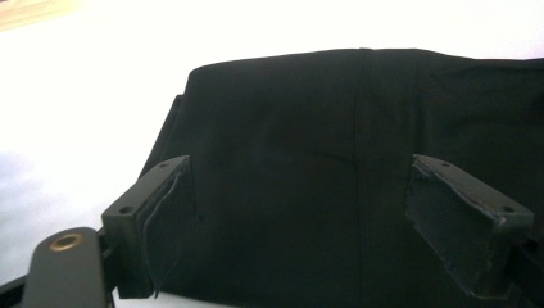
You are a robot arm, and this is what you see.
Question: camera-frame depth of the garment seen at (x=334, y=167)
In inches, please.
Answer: I'd estimate 6.7 in.

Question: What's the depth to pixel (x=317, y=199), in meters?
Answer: Depth: 0.159 m.

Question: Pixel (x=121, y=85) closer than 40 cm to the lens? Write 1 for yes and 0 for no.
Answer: 1

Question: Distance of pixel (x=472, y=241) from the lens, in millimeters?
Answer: Approximately 68 mm.

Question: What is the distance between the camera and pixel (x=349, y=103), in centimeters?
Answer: Around 19.9 cm.

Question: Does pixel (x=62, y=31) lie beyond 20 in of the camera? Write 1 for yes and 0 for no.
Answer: 0

